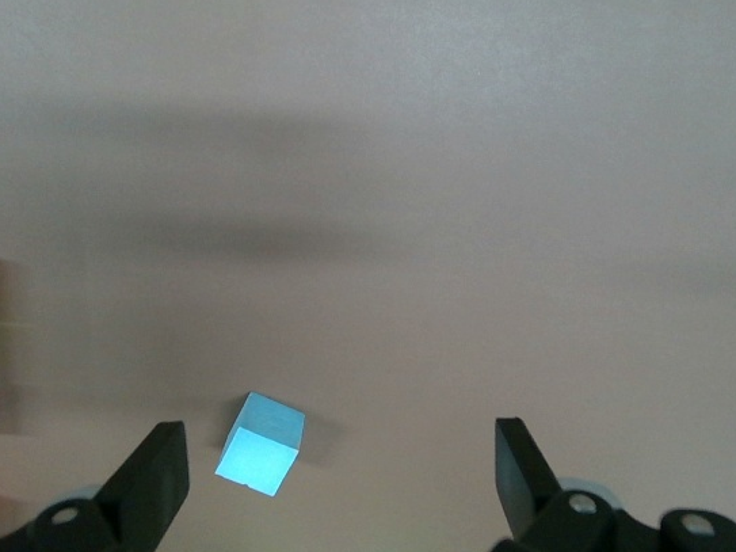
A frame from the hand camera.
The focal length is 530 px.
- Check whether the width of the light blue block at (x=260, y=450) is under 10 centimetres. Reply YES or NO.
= YES
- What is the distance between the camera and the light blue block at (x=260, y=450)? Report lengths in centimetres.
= 48.5
